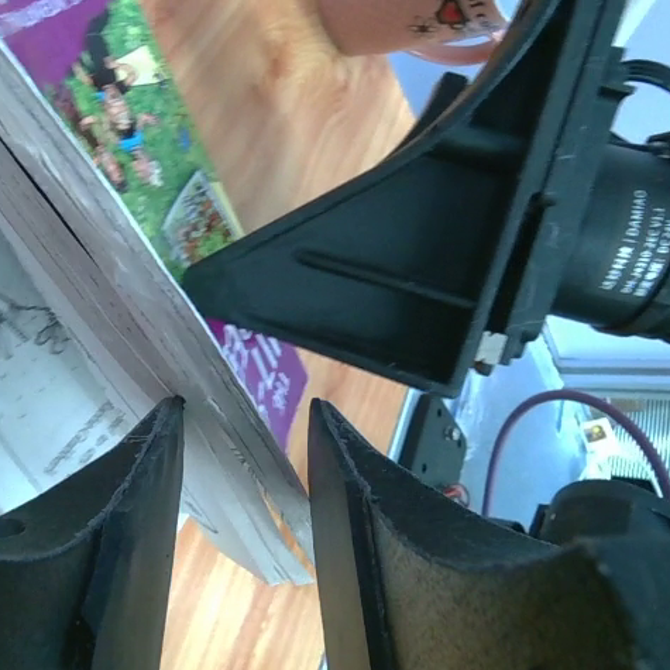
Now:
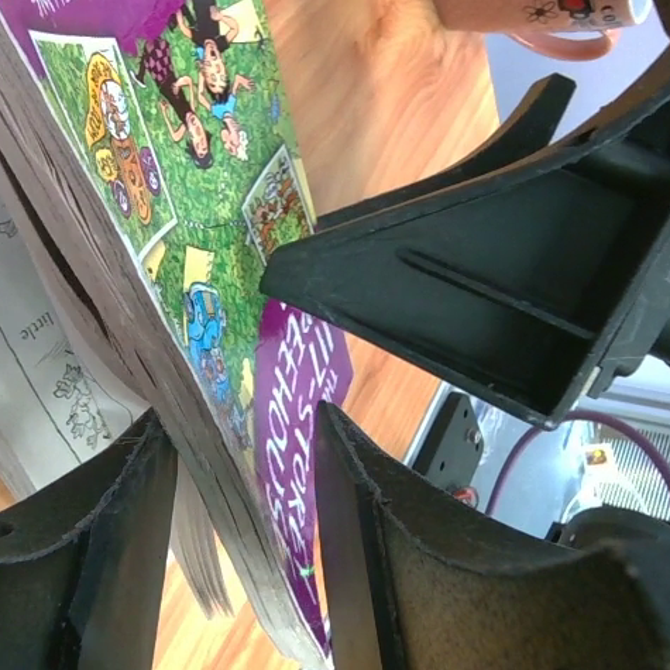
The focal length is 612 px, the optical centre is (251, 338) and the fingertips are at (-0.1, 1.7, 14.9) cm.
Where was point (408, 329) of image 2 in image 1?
[315, 324]
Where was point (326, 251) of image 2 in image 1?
[231, 263]
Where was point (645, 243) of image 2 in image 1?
[503, 213]
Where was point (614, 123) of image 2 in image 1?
[456, 110]
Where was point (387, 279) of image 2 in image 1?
[289, 281]
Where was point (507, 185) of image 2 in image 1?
[379, 179]
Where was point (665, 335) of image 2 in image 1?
[567, 297]
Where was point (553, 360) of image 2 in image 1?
[447, 333]
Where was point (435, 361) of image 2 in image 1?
[342, 350]
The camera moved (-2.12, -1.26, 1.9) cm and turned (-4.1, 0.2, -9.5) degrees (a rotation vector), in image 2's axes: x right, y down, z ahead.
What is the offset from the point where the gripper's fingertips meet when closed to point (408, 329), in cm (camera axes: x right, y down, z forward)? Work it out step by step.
Match in image 1: (315, 324)
Lens distortion: small
Corrected for the turn = (315, 324) rotated by (4.1, -0.2, 9.5) degrees = (318, 291)
Shift in x = 318 - 408 = -90 px
Pixels from centre = 318 - 251 = 67 px
Depth = (focal length * move right - pixels from centre * move ahead) / shift = (612 * (-2.12) - 67 * 1.9) / (-90) = (-1297.44 - 127.3) / (-90) = -1424.74 / (-90) = 15.8 cm
Right of the camera = (x - centre x) * depth / focal length = (408 - 251) * 15.8 / 612 = 4.1 cm
Down from the camera = (y - centre y) * depth / focal length = (329 - 338) * 15.8 / 612 = -0.2 cm
From the fingertips = (right, down, depth) - fingertips = (4.1, -0.2, 15.8) - (-0.1, 1.7, 14.9) = (4.2, -1.9, 0.9) cm
Would closing now pinch that exact spot? no
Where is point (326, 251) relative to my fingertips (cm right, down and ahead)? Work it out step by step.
Match in image 1: (231, 263)
Lens distortion: small
Corrected for the turn = (231, 263) rotated by (4.1, -0.2, 9.5) degrees = (245, 216)
Shift in x = 245 - 326 = -81 px
Pixels from centre = 245 - 251 = -6 px
Depth = (focal length * move right - pixels from centre * move ahead) / shift = (612 * (-2.12) - (-6) * 1.9) / (-81) = (-1297.44 - (-11.4)) / (-81) = -1286.04 / (-81) = 15.9 cm
Right of the camera = (x - centre x) * depth / focal length = (326 - 251) * 15.9 / 612 = 1.9 cm
Down from the camera = (y - centre y) * depth / focal length = (251 - 338) * 15.9 / 612 = -2.3 cm
From the fingertips = (right, down, depth) - fingertips = (1.9, -2.3, 15.9) - (-0.1, 1.7, 14.9) = (2.0, -4.0, 1.0) cm
Would closing now pinch that exact spot? no
